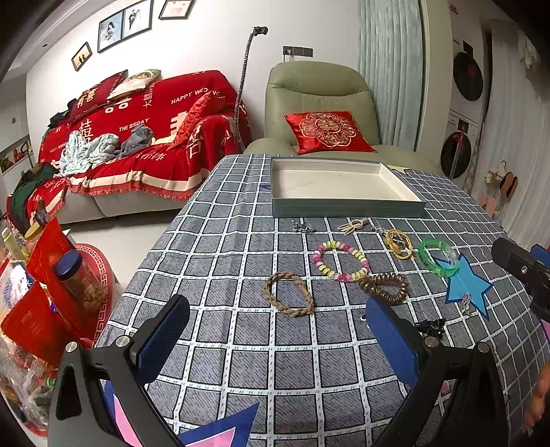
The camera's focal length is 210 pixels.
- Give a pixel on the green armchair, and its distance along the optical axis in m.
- 319,102, 1.171m
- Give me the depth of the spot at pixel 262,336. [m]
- 0.185m
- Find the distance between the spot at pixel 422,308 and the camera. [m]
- 0.196m
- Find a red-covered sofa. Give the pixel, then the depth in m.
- 134,170, 0.944m
